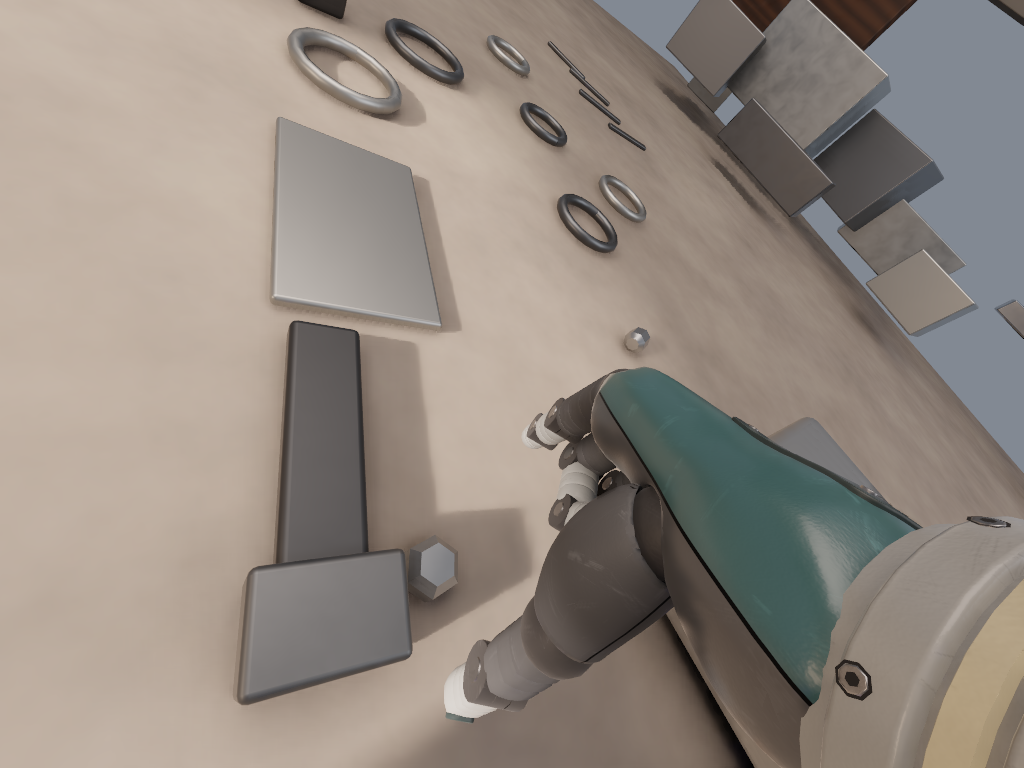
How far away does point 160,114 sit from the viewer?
31.6cm

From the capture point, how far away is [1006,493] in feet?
4.588

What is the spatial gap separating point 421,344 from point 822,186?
1680 millimetres

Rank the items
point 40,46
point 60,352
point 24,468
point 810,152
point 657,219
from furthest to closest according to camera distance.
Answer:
point 810,152
point 657,219
point 40,46
point 60,352
point 24,468

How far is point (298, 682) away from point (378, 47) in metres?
0.728

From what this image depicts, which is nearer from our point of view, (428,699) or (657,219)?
(428,699)

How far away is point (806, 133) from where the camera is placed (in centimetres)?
167.7

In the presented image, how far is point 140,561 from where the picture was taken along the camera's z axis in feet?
0.609

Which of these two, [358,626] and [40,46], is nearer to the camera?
[358,626]

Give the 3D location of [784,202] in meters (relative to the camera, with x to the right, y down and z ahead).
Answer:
(0.987, -0.658, 1.472)

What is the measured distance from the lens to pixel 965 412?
186.6cm

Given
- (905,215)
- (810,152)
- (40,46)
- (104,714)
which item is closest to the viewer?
(104,714)

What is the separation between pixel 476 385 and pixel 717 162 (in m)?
1.849

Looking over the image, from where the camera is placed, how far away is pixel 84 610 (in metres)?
0.170

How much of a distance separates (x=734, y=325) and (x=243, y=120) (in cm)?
79.6

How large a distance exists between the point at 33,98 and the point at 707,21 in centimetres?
218.0

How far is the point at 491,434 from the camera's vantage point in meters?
0.331

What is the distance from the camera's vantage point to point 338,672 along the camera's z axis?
6.77 inches

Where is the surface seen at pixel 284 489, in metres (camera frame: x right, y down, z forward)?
(-0.120, 0.056, 0.215)

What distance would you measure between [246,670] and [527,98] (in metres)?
0.946

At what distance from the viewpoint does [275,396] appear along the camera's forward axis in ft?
0.836

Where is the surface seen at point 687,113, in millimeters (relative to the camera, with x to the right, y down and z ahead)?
(846, -1304, 1959)
